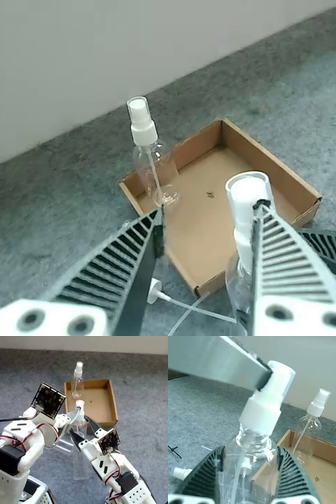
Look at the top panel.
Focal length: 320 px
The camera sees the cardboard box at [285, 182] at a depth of 338 mm.
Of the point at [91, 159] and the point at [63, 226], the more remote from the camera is the point at [91, 159].
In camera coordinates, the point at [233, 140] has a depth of 393 mm.
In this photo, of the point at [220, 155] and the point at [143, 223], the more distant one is the point at [220, 155].
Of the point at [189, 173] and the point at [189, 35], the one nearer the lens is the point at [189, 173].
